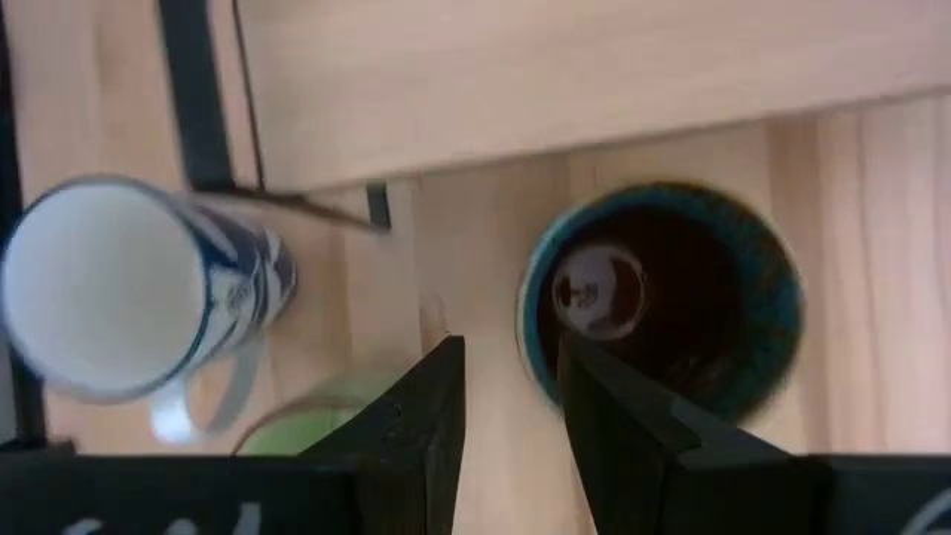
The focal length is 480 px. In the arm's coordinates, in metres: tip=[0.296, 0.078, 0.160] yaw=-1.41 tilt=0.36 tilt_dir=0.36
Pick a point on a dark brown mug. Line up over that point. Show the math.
Dark brown mug: at (670, 303)
Where the gripper would land: (512, 300)
Gap right in the image ~ 0.083 m
Gap up in the image ~ 0.000 m
Image right, in the arm's axes = (cos(yaw), sin(yaw)) = (cos(-1.41), sin(-1.41)) = (0.160, -0.987)
Image up, in the arm's axes = (-sin(yaw), cos(yaw)) = (0.987, 0.160)
Move = gap right * image right + gap up * image up = 0.083 * (0.160, -0.987) + 0.000 * (0.987, 0.160) = (0.013, -0.082) m
Goal = tip + move = (0.296, 0.078) + (0.013, -0.082) = (0.309, -0.004) m
Length of the move = sqrt(0.013**2 + (-0.082)**2) = 0.083 m
Lined up before moving (within 0.02 m)? 0.083 >= 0.02, so no
